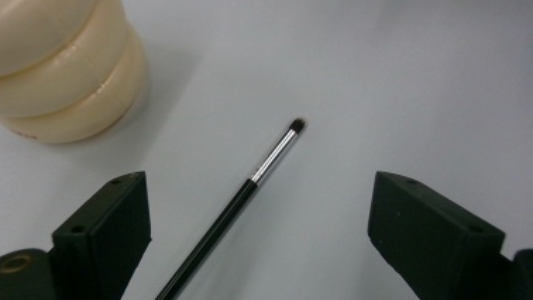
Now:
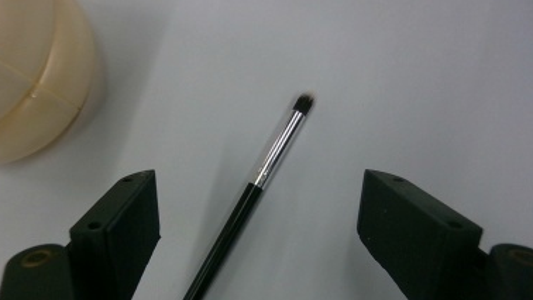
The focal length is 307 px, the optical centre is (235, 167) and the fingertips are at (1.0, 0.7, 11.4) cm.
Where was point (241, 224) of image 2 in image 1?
[227, 223]
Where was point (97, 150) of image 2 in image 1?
[133, 144]
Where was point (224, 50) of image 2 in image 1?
[241, 81]
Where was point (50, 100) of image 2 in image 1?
[108, 98]
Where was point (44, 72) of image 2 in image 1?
[109, 76]
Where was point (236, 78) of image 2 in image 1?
[247, 101]
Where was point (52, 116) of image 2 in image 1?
[106, 110]
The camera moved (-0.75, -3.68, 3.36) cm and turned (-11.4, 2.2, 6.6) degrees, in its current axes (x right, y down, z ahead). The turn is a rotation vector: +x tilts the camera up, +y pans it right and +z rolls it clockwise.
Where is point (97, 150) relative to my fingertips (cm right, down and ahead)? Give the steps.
Same point in image 1: (133, 144)
Lens distortion: small
With the camera's turn undone = (133, 144) rotated by (11.4, -2.2, -6.6) degrees = (111, 94)
Disparity in y = 94 − 150 = -56 px
Pixels from centre = 94 − 167 = -73 px
Depth = (focal length × move down − pixels from centre × move ahead) / disparity = (307 × (-3.68) − (-73) × 3.36) / (-56) = (-1129.76 − (-245.28)) / (-56) = -884.48 / (-56) = 15.8 cm
Right of the camera = (x − centre x) × depth / focal length = (97 − 235) × 15.8 / 307 = -7.1 cm
Down from the camera = (y − centre y) × depth / focal length = (150 − 167) × 15.8 / 307 = -0.9 cm
Offset = (right, down, depth) − fingertips = (-7.1, -0.9, 15.8) − (1.0, 0.7, 11.4) = (-8.1, -1.6, 4.4) cm
Between the fingers? no
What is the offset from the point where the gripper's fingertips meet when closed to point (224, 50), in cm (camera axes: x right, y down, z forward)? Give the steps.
Same point in image 1: (241, 81)
Lens distortion: small
With the camera's turn undone = (241, 81) rotated by (11.4, -2.2, -6.6) degrees = (215, 11)
Disparity in y = 11 − 50 = -39 px
Pixels from centre = 11 − 167 = -156 px
Depth = (focal length × move down − pixels from centre × move ahead) / disparity = (307 × (-3.68) − (-156) × 3.36) / (-39) = (-1129.76 − (-524.16)) / (-39) = -605.6 / (-39) = 15.5 cm
Right of the camera = (x − centre x) × depth / focal length = (224 − 235) × 15.5 / 307 = -0.6 cm
Down from the camera = (y − centre y) × depth / focal length = (50 − 167) × 15.5 / 307 = -5.9 cm
Offset = (right, down, depth) − fingertips = (-0.6, -5.9, 15.5) − (1.0, 0.7, 11.4) = (-1.6, -6.6, 4.1) cm
Between the fingers? no
